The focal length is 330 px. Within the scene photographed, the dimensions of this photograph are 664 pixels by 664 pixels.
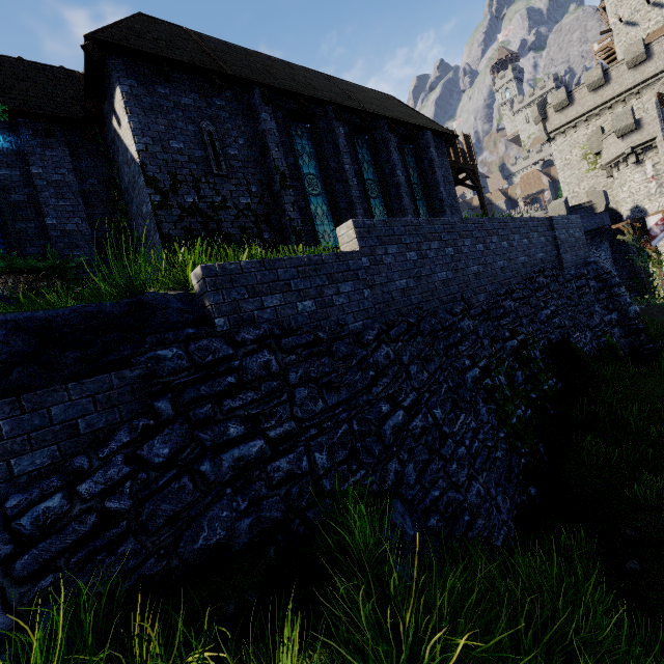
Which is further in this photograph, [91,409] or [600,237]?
[600,237]

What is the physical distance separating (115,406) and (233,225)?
286 inches

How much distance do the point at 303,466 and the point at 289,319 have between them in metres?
2.15

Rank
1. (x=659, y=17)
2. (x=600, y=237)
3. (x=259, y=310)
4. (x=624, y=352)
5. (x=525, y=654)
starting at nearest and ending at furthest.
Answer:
1. (x=525, y=654)
2. (x=259, y=310)
3. (x=624, y=352)
4. (x=600, y=237)
5. (x=659, y=17)

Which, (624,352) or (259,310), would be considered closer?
(259,310)

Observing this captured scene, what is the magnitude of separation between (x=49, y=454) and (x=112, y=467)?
23.9 inches

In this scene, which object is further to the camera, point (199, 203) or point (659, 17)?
point (659, 17)

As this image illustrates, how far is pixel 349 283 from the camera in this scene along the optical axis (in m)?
6.02

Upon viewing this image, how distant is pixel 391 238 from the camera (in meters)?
6.89

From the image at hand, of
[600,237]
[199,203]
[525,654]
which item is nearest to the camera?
[525,654]

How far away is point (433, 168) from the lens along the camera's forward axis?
15.9 m

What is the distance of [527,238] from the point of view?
36.1 feet

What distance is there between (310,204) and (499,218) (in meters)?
6.10

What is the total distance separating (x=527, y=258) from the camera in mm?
10773

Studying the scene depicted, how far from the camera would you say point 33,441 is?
10.7 ft

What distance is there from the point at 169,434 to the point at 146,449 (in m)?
0.26

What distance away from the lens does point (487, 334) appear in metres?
8.41

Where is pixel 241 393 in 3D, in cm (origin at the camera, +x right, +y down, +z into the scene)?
(-119, 81, 437)

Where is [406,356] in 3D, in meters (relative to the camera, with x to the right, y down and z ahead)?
(1.43, 0.47, 6.38)

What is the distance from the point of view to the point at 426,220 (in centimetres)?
772

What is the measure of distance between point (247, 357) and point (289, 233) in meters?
6.98

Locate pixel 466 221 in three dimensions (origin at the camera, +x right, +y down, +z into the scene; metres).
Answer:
(3.55, -2.92, 8.78)

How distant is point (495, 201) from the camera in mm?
78562
